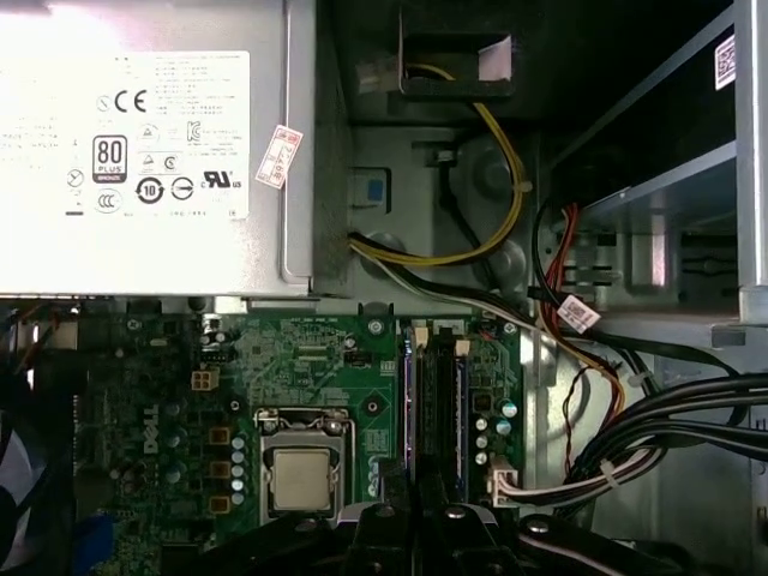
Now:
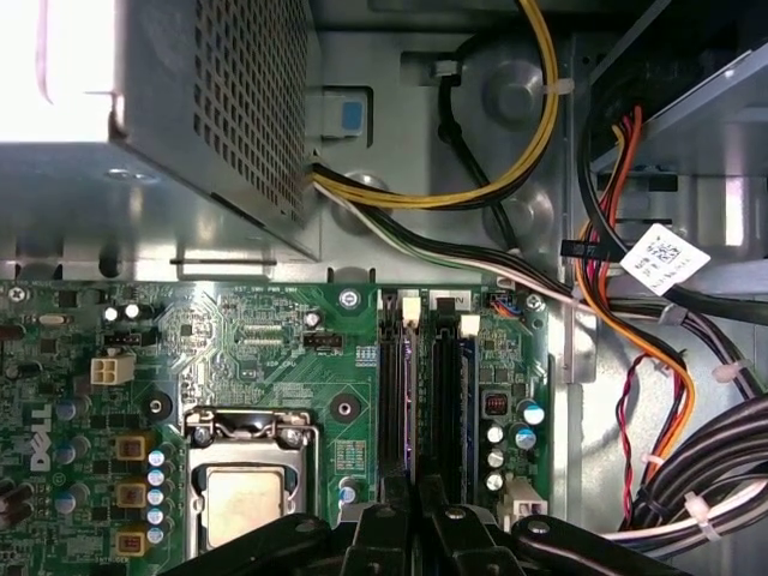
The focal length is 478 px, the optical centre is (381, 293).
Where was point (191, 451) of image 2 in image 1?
[262, 438]
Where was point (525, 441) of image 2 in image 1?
[503, 429]
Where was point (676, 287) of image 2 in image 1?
[588, 330]
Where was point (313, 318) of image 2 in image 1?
[351, 342]
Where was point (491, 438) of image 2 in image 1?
[478, 427]
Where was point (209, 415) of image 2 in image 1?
[274, 412]
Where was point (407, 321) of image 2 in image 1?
[418, 344]
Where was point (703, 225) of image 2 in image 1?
[636, 269]
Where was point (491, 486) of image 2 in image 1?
[478, 461]
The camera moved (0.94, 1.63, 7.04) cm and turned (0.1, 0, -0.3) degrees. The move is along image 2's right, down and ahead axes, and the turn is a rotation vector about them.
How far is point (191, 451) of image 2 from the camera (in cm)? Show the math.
Same point in image 1: (262, 438)
Lens distortion: small
With the camera's turn undone = (262, 438) rotated by (-0.1, 0, 0.3) degrees = (261, 438)
Parallax in x = 261 - 191 = 70 px
Pixels from centre = 261 - 381 = -120 px
Depth = (focal length · move right - pixels from centre · move ahead) / parallax = (478 · 0.94 - (-120) · 7.04) / 70 = (449.32 - (-844.8)) / 70 = 1294.12 / 70 = 18.5 cm
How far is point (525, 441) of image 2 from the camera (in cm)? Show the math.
Same point in image 1: (503, 429)
Lens distortion: small
With the camera's turn undone = (503, 429) rotated by (-0.1, 0, 0.3) degrees = (502, 431)
Parallax in x = 502 - 525 = -23 px
Pixels from centre = 502 - 381 = 121 px
Depth = (focal length · move right - pixels from centre · move ahead) / parallax = (478 · 0.94 - 121 · 7.04) / (-23) = (449.32 - 851.84) / (-23) = -402.52 / (-23) = 17.5 cm
